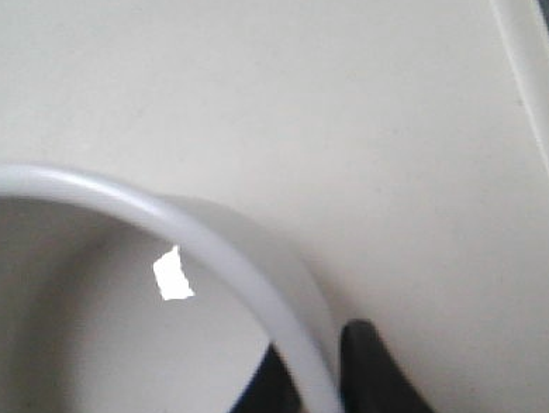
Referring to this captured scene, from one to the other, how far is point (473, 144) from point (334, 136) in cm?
4.3

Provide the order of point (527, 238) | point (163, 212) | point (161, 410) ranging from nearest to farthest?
point (163, 212)
point (161, 410)
point (527, 238)

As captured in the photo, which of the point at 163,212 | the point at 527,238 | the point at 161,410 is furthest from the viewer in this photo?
the point at 527,238

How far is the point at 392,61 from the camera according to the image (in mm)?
216

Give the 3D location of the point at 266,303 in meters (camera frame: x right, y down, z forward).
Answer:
(-0.001, 0.013, 0.090)

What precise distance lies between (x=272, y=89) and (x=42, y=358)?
101mm

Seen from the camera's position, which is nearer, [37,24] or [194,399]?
[194,399]

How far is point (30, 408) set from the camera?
0.172 metres

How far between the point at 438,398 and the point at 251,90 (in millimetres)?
108

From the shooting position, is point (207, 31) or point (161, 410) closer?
point (161, 410)

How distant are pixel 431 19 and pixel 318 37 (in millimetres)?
36

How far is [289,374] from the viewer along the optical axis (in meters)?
0.095

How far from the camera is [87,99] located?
0.219 metres

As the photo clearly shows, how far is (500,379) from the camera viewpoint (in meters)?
0.198

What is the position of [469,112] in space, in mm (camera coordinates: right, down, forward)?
(61, -29, 212)

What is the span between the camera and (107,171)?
0.705ft

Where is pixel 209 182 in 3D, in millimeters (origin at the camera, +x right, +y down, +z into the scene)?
(-20, -7, 213)

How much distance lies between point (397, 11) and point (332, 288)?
3.55 inches

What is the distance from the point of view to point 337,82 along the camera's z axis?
8.50 inches

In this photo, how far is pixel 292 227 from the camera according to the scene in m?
0.209

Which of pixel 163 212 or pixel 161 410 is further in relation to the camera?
pixel 161 410

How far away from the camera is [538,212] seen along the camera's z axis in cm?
20.5

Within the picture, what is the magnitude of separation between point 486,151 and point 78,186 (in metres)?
0.150
